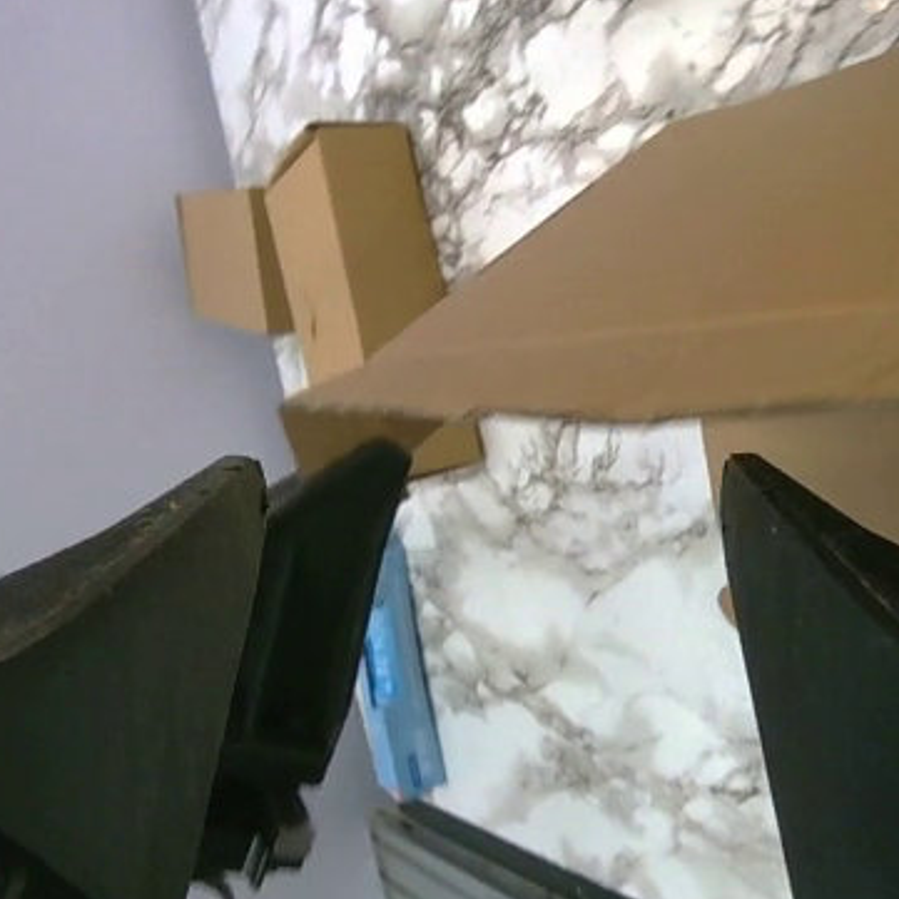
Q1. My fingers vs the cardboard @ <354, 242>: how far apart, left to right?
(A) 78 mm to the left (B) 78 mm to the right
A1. (A)

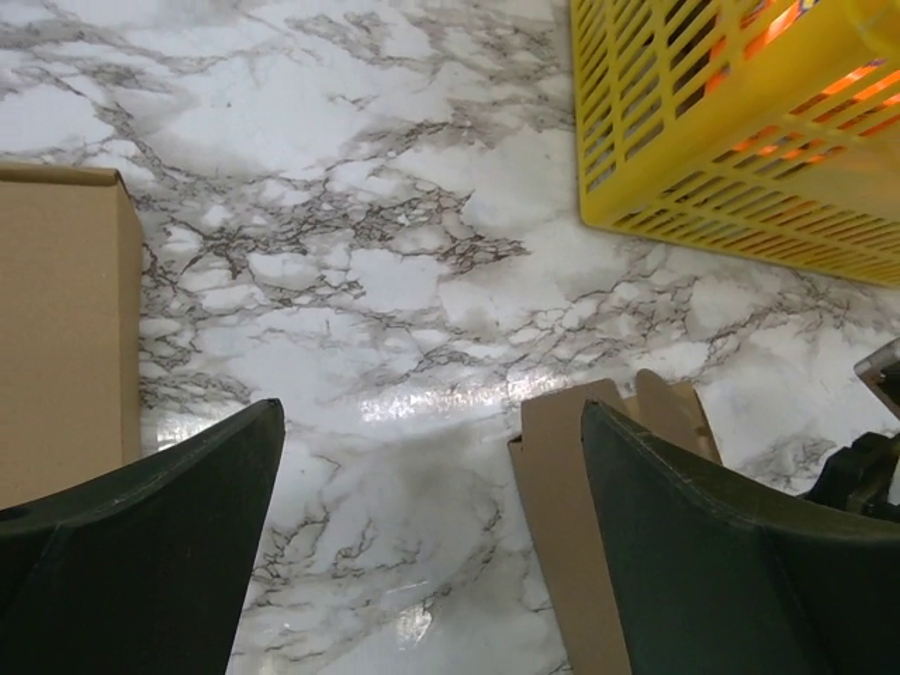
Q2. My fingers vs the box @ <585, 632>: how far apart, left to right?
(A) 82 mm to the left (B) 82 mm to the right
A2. (B)

